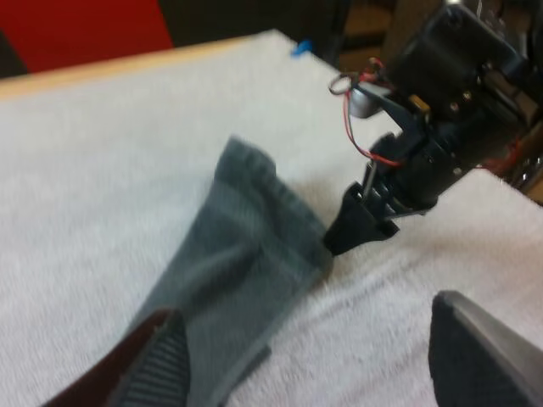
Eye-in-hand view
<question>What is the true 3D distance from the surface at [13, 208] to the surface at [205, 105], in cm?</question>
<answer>Just about 25.9 centimeters.</answer>
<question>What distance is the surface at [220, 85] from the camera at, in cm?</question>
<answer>It's roughly 66.1 centimeters from the lens.</answer>
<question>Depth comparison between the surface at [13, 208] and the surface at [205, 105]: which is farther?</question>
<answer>I think the surface at [205, 105].</answer>
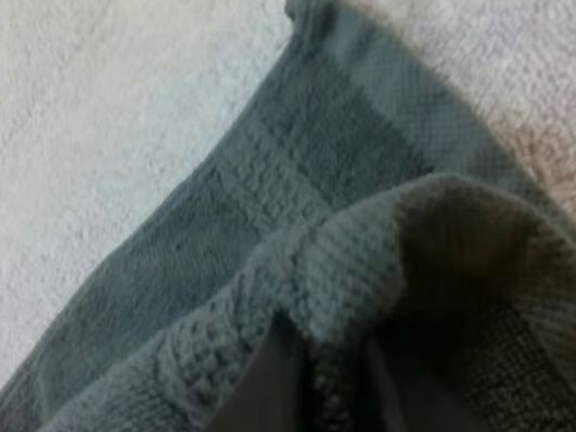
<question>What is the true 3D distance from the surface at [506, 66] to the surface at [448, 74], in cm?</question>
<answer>Just about 1.4 centimeters.</answer>
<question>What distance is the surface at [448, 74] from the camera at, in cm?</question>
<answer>It's roughly 17.1 centimeters from the lens.</answer>
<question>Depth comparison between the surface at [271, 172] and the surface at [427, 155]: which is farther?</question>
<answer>I think the surface at [271, 172].</answer>
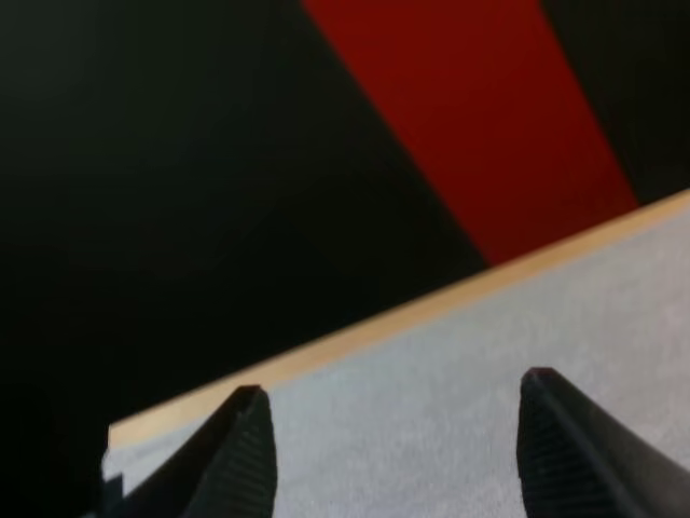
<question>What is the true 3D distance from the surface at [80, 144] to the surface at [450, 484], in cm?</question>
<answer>Just about 66.4 centimeters.</answer>
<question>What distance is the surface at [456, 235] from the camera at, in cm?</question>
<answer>It's roughly 117.4 centimeters from the lens.</answer>
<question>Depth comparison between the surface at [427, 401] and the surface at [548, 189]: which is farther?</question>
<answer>I think the surface at [548, 189].</answer>
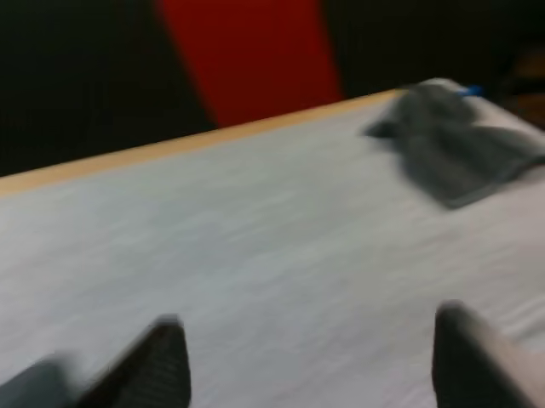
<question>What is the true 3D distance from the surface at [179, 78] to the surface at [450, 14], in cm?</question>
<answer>Just about 65.2 centimeters.</answer>
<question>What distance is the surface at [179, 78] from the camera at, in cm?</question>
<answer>It's roughly 101.6 centimeters from the lens.</answer>
